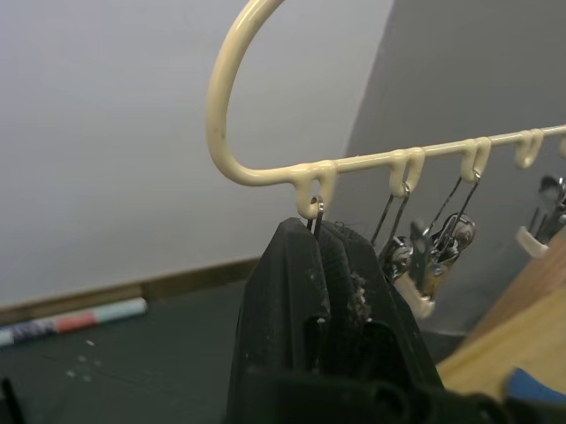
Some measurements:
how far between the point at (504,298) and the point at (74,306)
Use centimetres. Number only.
98.5
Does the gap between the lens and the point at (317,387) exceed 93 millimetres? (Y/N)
N
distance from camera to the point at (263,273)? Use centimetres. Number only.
7.5
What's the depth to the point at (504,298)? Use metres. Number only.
0.430
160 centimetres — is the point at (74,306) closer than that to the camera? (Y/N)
Y
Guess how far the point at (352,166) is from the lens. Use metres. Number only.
0.113
